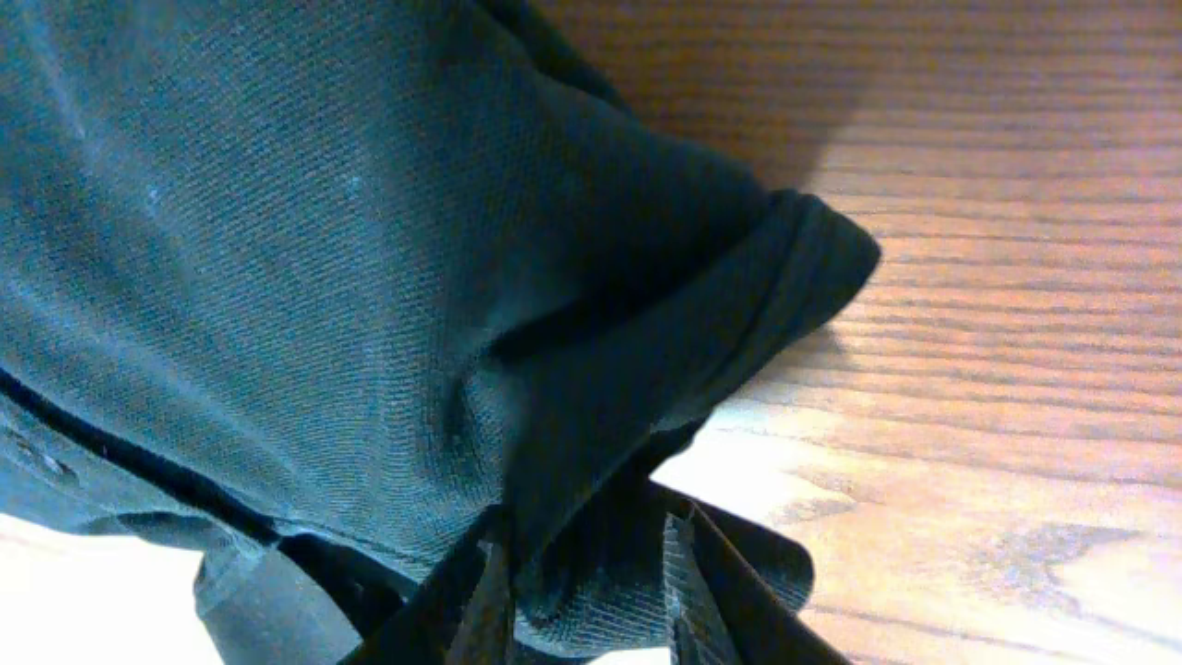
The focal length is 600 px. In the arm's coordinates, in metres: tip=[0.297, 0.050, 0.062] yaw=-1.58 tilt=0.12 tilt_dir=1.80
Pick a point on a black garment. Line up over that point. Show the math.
Black garment: pixel (399, 296)
Where the gripper would land: (619, 332)
Error right in the picture ≈ -0.029 m
Error up in the picture ≈ 0.037 m
Picture right, in the arm's axes = (cos(yaw), sin(yaw)) = (cos(-1.58), sin(-1.58)) = (-0.009, -1.000)
Picture up, in the arm's axes = (-sin(yaw), cos(yaw)) = (1.000, -0.009)
Move = error right * picture right + error up * picture up = -0.029 * (-0.009, -1.000) + 0.037 * (1.000, -0.009) = (0.037, 0.029) m
New position = tip + move = (0.297, 0.050) + (0.037, 0.029) = (0.334, 0.079) m
Distance to move = sqrt(0.037^2 + 0.029^2) = 0.047 m
Lined up already (within 0.02 m)? 0.047 >= 0.02, so no
